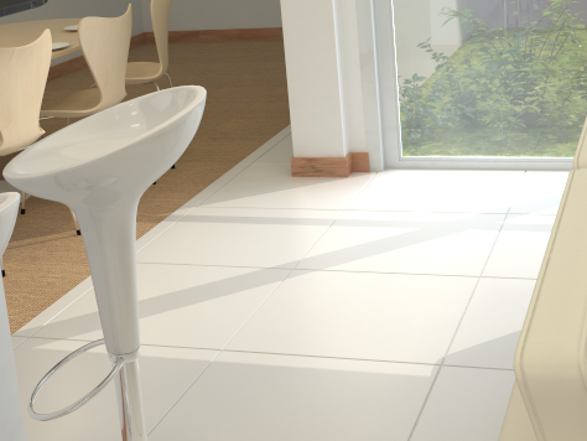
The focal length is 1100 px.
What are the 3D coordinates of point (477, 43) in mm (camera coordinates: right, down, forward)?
(848, -812, 4993)

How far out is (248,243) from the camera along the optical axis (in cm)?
445

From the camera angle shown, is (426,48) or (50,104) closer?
(426,48)

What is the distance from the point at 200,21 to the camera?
385 inches

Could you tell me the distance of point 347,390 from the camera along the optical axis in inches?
125

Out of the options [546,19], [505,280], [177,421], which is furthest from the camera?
[546,19]

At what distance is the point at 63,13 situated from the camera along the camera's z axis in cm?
865

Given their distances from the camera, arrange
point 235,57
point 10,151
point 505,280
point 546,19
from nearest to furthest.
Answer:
1. point 505,280
2. point 10,151
3. point 546,19
4. point 235,57

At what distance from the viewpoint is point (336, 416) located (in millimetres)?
3044

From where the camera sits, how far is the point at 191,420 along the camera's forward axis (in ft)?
10.2

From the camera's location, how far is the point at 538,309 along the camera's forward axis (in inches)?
52.7

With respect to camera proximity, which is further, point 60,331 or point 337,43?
point 337,43

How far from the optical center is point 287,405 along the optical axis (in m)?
3.13

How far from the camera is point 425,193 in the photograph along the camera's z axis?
4.88 metres

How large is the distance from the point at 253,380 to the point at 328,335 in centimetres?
36

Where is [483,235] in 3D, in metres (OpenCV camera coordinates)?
(0.74, 0.06, 4.30)

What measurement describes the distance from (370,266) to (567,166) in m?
1.42

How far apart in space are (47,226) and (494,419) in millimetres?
2596

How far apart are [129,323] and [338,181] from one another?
285cm

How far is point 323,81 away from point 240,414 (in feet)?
7.73

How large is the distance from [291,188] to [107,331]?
2.76m

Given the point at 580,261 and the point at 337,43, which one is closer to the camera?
the point at 580,261

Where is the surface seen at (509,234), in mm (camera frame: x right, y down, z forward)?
(841, 53, 4289)
